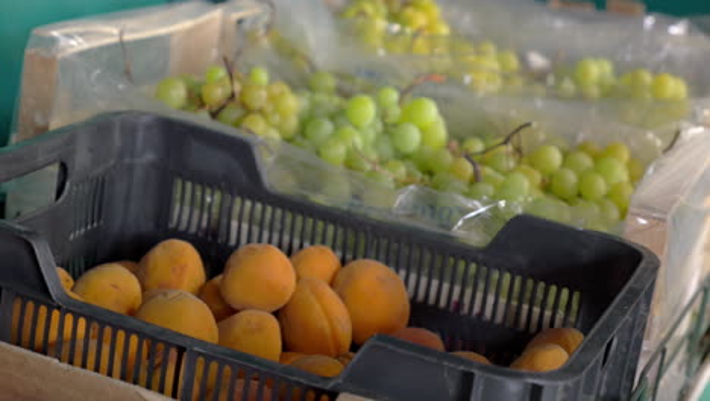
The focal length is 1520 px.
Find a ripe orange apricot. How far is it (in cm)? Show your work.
Location: (372, 298)
Endpoints: (351, 262), (392, 331)
Size in the image = √((392 - 351)² + (331 - 262)²) = 80 px
Actual size ≈ 4.7 cm
Depth = focal length × actual size / size in the image = 1520 × 4.7 / 80 = 89.3 cm
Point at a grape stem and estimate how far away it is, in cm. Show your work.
Location: (490, 148)
Endpoints: (472, 166), (531, 122)
Size in the image = √((531 - 472)² + (166 - 122)²) = 74 px
Actual size ≈ 5.0 cm
Depth = focal length × actual size / size in the image = 1520 × 5.0 / 74 = 102.7 cm
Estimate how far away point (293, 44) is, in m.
1.267
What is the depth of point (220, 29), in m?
1.216
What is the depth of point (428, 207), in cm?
95.7
